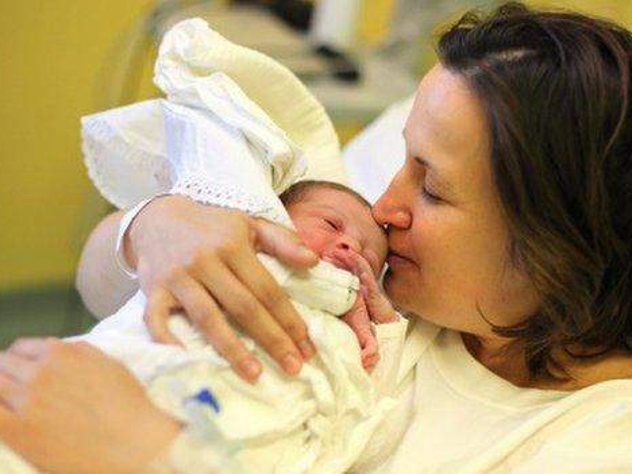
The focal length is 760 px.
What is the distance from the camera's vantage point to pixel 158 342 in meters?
0.78

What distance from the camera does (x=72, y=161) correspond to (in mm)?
2290

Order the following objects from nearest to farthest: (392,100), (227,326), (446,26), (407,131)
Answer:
1. (227,326)
2. (407,131)
3. (446,26)
4. (392,100)

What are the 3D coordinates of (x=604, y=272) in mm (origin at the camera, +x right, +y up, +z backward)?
(346, -42, -896)

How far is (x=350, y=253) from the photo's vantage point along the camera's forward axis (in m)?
0.94

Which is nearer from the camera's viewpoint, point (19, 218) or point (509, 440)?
point (509, 440)

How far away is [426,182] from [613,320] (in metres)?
0.30

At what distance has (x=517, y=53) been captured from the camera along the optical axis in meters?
0.89

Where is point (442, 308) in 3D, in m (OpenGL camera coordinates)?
(0.16, -0.09, -0.96)

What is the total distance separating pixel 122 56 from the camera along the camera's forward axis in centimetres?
219

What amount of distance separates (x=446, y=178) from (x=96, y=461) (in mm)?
486

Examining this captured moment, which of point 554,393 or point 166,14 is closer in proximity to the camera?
point 554,393

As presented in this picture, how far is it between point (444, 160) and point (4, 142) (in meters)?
1.66

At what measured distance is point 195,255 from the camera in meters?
0.83

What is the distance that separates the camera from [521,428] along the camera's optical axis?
2.97 feet

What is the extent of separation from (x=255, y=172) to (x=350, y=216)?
137 millimetres

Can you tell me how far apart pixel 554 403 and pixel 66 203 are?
5.85 ft

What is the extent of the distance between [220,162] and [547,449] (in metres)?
0.53

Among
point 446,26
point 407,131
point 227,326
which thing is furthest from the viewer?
point 446,26

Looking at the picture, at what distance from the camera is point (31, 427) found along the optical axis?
0.70 m

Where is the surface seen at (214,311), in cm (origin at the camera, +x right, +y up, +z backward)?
(-11, -8, -79)

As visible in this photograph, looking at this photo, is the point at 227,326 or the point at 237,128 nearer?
the point at 227,326

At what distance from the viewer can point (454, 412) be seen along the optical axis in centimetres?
98
